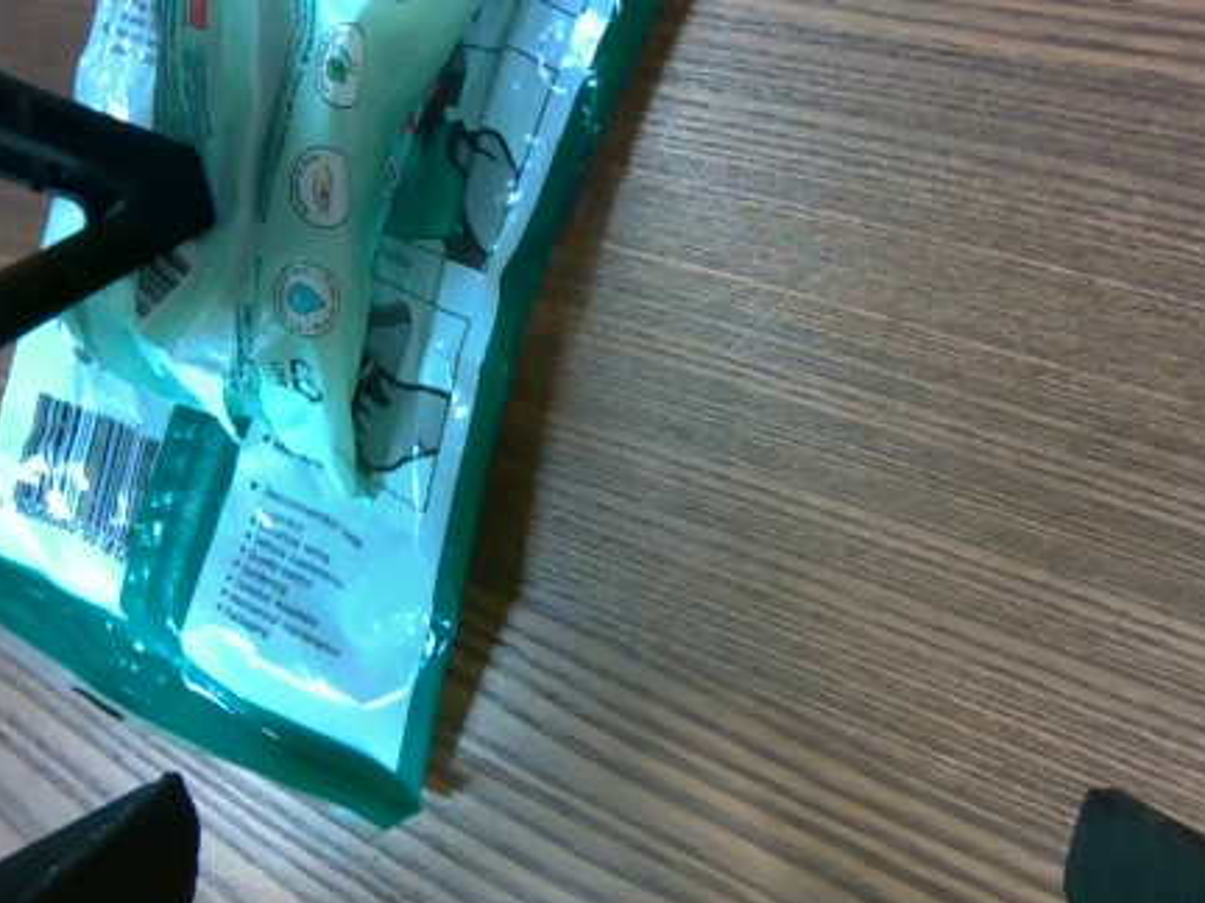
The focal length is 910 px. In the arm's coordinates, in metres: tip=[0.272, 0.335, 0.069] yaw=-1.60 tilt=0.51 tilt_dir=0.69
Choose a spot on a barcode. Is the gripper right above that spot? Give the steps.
Barcode: pixel (87, 455)
Spot straight below the gripper: (780, 666)
Offset right in the picture: about -0.161 m
Offset up in the picture: about 0.037 m
Picture right, in the arm's axes = (cos(yaw), sin(yaw)) = (cos(-1.60), sin(-1.60)) = (-0.029, -1.000)
Picture up, in the arm's axes = (-sin(yaw), cos(yaw)) = (1.000, -0.029)
Move = offset right * picture right + offset up * picture up = -0.161 * (-0.029, -1.000) + 0.037 * (1.000, -0.029) = (0.042, 0.160) m
Goal = tip + move = (0.272, 0.335) + (0.042, 0.160) = (0.314, 0.495) m
Distance to move = sqrt(0.042^2 + 0.160^2) = 0.165 m
Lined up (within 0.02 m)? 0.165 >= 0.02, so no
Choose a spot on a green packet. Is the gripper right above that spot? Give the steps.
Green packet: pixel (235, 595)
Spot straight below the gripper: (780, 666)
Offset right in the picture: about -0.121 m
Offset up in the picture: about 0.006 m
Picture right, in the arm's axes = (cos(yaw), sin(yaw)) = (cos(-1.60), sin(-1.60)) = (-0.029, -1.000)
Picture up, in the arm's axes = (-sin(yaw), cos(yaw)) = (1.000, -0.029)
Move = offset right * picture right + offset up * picture up = -0.121 * (-0.029, -1.000) + 0.006 * (1.000, -0.029) = (0.010, 0.121) m
Goal = tip + move = (0.272, 0.335) + (0.010, 0.121) = (0.282, 0.456) m
Distance to move = sqrt(0.010^2 + 0.121^2) = 0.121 m
Lined up (within 0.02 m)? 0.121 >= 0.02, so no
